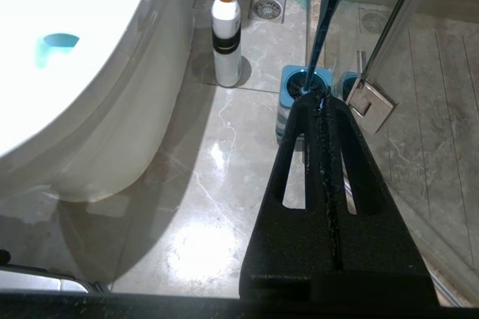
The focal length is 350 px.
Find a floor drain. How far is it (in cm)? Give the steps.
Location: (266, 10)
Opposite edges: (250, 6), (284, 10)
Size in the image = sqrt((284 - 250)**2 + (10 - 6)**2) = 34 px
Actual size ~ 9.9 cm
Depth = focal length * actual size / size in the image = 350 * 9.9 / 34 = 101.9 cm
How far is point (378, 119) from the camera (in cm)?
56.3
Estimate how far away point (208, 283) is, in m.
0.657
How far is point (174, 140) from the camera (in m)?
0.786
